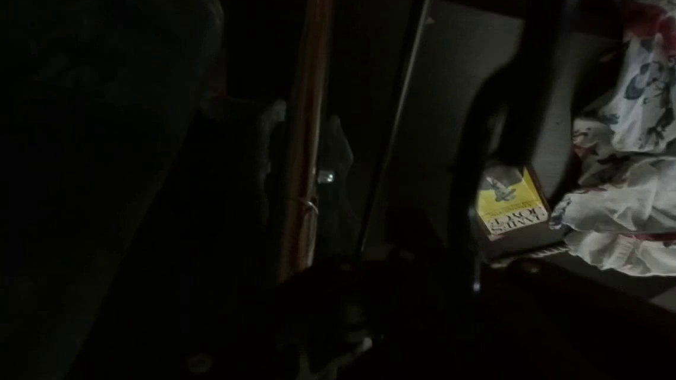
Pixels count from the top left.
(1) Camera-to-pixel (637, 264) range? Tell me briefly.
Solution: The depth of pixel (637, 264) is 69.1cm.
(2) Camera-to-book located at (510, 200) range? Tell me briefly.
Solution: The depth of the book located at (510, 200) is 64.1cm.
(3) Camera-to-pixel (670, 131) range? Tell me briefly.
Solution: The depth of pixel (670, 131) is 48.9cm.
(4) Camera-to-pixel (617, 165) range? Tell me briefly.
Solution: The depth of pixel (617, 165) is 55.0cm.
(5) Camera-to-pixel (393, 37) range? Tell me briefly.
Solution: The depth of pixel (393, 37) is 45.9cm.
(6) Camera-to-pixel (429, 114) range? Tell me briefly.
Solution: The depth of pixel (429, 114) is 53.7cm.
